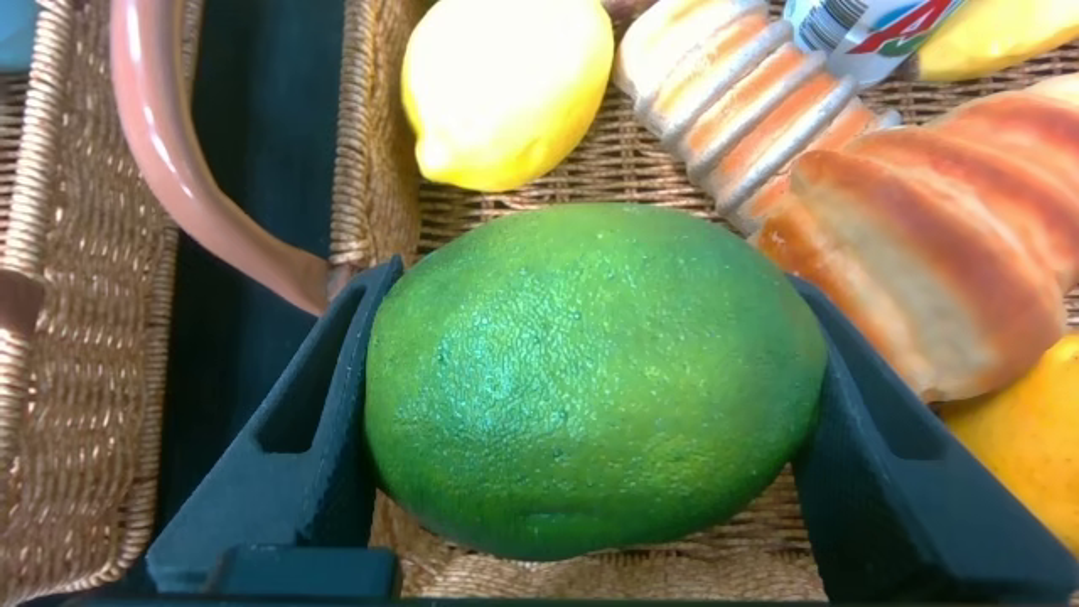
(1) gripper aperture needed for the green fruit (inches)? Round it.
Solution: 3 inches
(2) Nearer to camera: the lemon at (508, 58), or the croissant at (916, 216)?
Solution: The croissant
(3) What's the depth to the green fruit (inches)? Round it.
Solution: 3 inches
